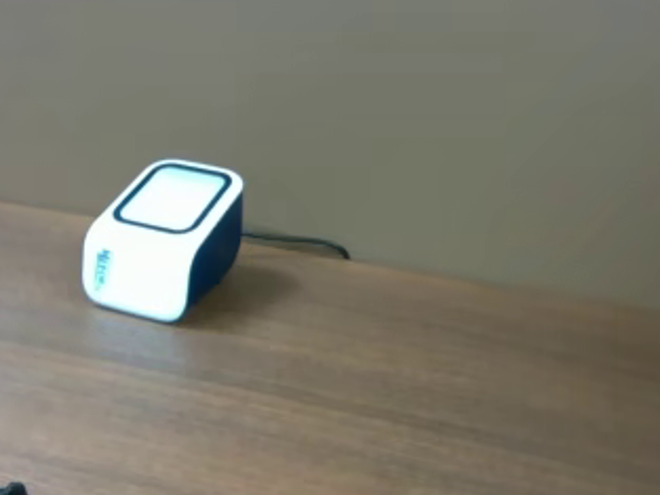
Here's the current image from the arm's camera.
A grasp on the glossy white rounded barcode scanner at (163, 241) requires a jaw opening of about 11.0 centimetres.
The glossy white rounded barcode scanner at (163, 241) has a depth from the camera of 49.7 centimetres.
